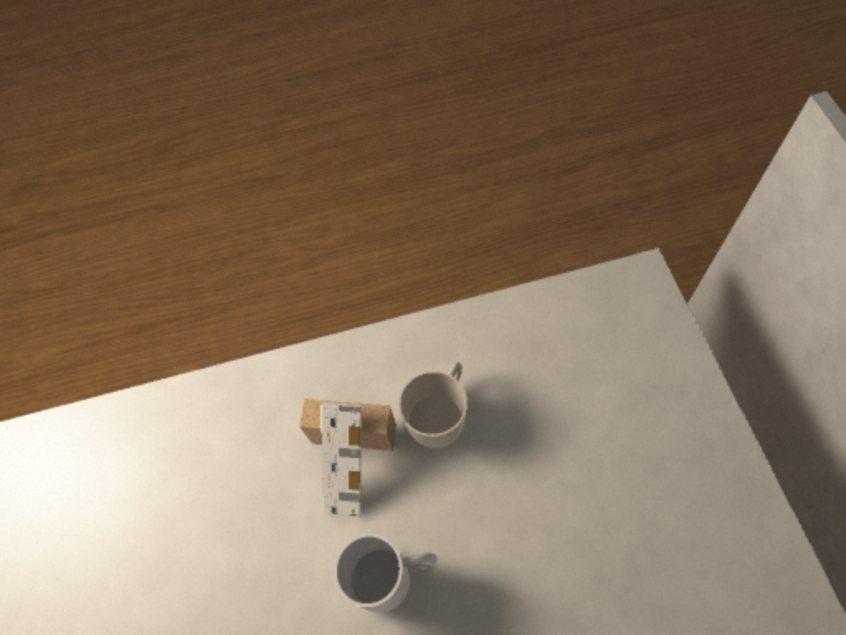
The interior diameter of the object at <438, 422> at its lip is 8 cm.
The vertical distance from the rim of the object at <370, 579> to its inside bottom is 10 cm.
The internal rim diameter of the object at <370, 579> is 7 cm.
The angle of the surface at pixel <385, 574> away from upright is 90°.
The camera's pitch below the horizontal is 63°.
